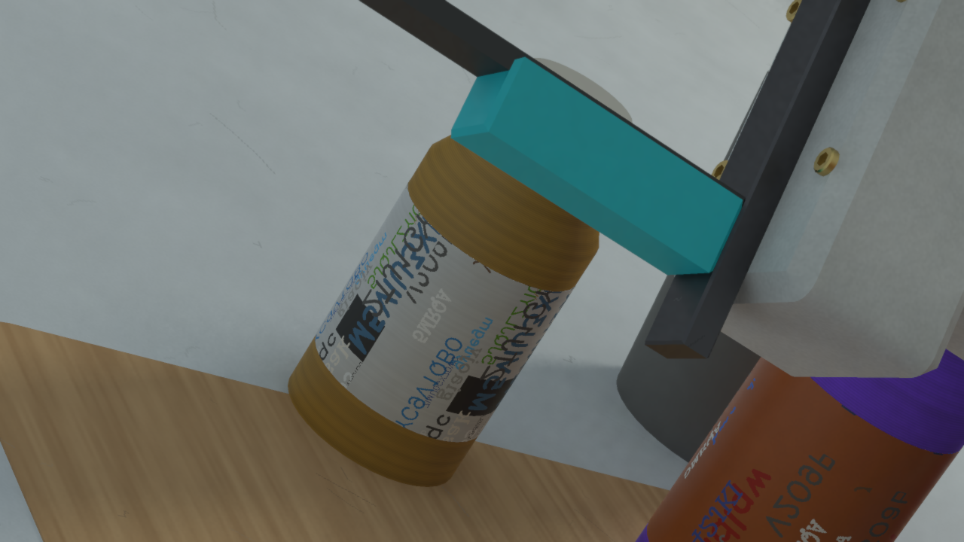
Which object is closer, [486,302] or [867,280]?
[867,280]

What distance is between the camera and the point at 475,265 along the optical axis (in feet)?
2.200

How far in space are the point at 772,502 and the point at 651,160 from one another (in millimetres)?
247

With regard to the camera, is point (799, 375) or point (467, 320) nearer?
point (799, 375)

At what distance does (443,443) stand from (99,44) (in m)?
0.216

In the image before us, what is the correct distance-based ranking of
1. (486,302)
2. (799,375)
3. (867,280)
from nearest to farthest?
(867,280), (799,375), (486,302)

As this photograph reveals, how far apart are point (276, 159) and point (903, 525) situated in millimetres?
246

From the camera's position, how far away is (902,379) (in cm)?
66.5

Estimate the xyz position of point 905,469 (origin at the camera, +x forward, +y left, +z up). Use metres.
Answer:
(0.676, -0.105, -0.049)

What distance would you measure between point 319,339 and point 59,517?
0.405ft

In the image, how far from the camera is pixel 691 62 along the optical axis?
120.1cm

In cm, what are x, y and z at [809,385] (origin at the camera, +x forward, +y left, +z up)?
(67.5, -8.1, -2.8)

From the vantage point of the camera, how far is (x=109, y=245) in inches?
28.54

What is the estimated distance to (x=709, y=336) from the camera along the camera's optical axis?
0.455 m

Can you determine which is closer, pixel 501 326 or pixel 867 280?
pixel 867 280

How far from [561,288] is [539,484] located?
0.079m

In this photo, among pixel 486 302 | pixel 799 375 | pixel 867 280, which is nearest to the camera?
pixel 867 280

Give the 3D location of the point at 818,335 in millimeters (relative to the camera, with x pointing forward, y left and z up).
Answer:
(461, -57, -11)

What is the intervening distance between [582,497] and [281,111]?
0.641ft

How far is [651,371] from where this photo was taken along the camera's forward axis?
0.814 m

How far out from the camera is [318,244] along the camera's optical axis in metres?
0.801

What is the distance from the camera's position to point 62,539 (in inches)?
23.08

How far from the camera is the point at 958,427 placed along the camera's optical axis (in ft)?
2.216
